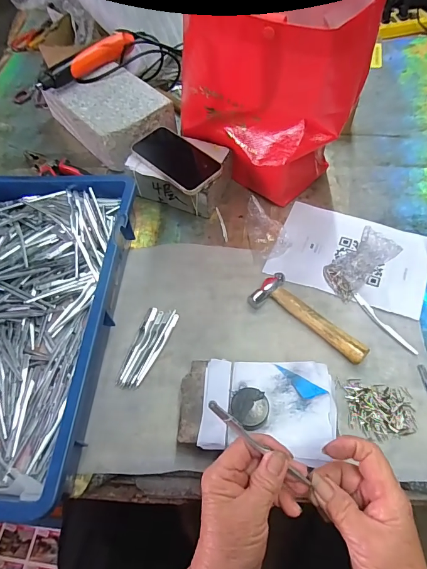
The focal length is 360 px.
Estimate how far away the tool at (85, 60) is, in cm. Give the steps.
Edge pixels: (36, 86), (134, 37)
Real size parallel to the image plane ≈ 20.2 cm
Apparent size = √((134 - 36)² + (86 - 37)²) = 110 px
Distance = focal length × real size / apparent size = 360 × 20.2 / 110 = 66.1 cm
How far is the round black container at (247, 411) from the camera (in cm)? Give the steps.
Edge pixels: (249, 387), (249, 430)
Real size parallel to the image plane ≈ 4.5 cm
Apparent size = 430 - 387 = 43 px
Distance = focal length × real size / apparent size = 360 × 4.5 / 43 = 37.7 cm
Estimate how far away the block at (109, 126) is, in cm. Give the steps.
Edge pixels: (43, 91), (123, 171)
Real size parallel to the image plane ≈ 21.2 cm
Apparent size = √((123 - 43)² + (171 - 91)²) = 113 px
Distance = focal length × real size / apparent size = 360 × 21.2 / 113 = 67.5 cm
